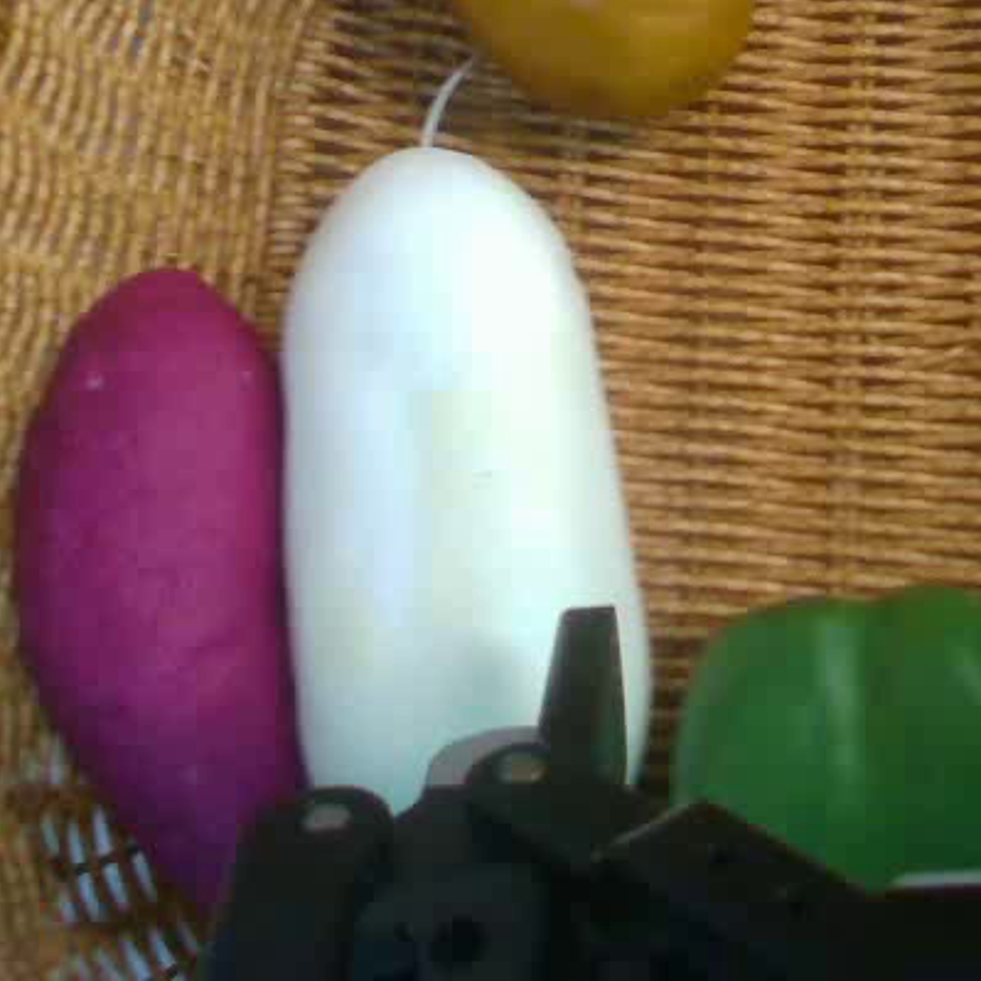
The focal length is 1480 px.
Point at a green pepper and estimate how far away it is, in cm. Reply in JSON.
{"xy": [878, 736], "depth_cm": 22.5}
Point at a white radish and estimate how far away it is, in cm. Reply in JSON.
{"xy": [453, 465], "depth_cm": 24.6}
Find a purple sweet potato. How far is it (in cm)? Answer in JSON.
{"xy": [151, 551], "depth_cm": 23.8}
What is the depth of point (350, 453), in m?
0.247
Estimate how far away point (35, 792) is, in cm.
24.2
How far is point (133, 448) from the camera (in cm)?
24.1
